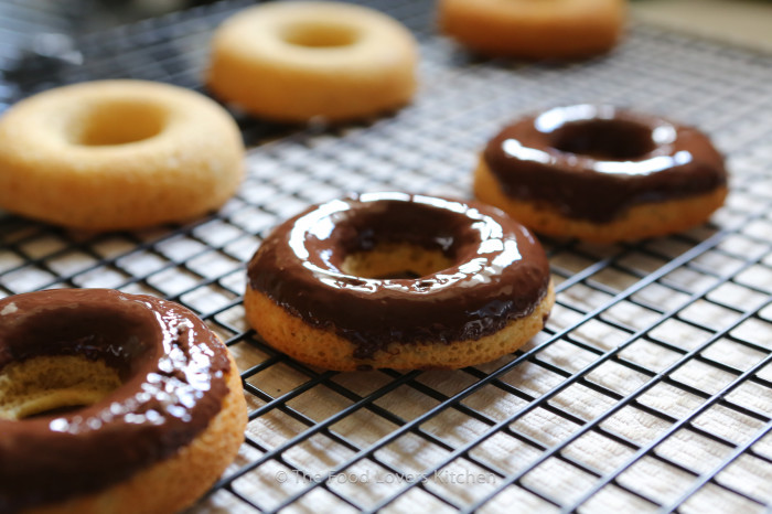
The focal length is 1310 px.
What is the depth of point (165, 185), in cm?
40.6
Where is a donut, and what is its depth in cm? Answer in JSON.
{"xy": [398, 284], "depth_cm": 33.0}
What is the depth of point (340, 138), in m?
0.478
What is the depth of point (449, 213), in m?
0.367
